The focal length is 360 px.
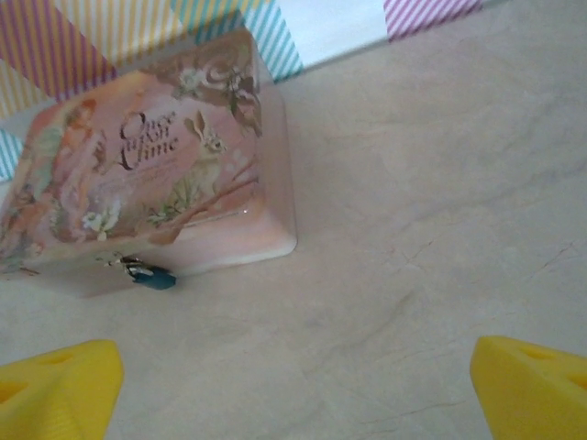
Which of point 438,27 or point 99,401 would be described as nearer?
point 99,401

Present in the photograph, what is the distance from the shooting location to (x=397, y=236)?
26.9cm

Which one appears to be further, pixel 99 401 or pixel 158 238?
pixel 158 238

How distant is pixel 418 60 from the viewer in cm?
32.9

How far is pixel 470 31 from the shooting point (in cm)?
32.2

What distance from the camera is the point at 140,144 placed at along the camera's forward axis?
0.936 ft

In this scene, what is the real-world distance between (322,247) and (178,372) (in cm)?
15.2

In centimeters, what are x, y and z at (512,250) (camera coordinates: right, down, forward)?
(14.8, 2.0, 23.7)

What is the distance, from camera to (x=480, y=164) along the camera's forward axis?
10.60 inches

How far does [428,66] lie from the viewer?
32.2 centimetres

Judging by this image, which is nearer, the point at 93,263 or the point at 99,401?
the point at 99,401

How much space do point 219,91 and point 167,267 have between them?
147mm

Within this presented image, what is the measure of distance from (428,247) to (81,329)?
319mm

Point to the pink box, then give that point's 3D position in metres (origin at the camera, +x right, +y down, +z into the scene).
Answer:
(156, 165), at (-0.099, -0.042, 0.268)

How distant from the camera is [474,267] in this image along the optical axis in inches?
9.50

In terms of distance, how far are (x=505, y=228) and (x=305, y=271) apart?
144 mm

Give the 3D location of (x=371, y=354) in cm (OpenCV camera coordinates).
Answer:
(5.5, 9.0, 24.2)

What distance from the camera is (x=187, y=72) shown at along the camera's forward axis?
11.89 inches
